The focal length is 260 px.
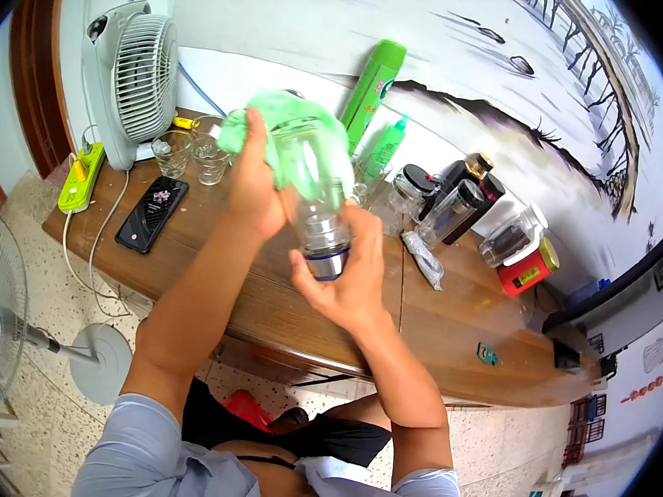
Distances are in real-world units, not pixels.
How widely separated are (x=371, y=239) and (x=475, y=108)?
1.532 feet

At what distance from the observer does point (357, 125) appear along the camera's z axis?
0.506m

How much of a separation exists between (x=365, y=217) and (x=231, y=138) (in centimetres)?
17.8

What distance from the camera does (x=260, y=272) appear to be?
398mm

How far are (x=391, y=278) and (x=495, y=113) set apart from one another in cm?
46.3

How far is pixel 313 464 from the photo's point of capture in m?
0.393

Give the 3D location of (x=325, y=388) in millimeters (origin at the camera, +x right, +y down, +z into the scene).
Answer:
(-20, 679, 1102)

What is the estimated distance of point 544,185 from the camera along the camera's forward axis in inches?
21.96

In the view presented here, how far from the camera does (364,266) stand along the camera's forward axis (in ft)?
0.868

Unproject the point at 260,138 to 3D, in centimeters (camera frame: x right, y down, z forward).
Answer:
(-7.1, -11.3, 23.6)

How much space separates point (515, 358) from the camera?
517 mm

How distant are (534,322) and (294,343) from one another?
0.831 meters

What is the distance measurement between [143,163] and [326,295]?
0.474 metres

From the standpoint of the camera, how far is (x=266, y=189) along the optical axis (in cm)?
26.0

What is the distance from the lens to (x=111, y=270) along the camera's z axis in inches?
11.49

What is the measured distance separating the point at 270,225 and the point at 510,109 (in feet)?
1.923

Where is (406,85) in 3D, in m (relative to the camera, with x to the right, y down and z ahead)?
(0.170, -0.355, 0.457)

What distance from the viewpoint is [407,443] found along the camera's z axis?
288 millimetres
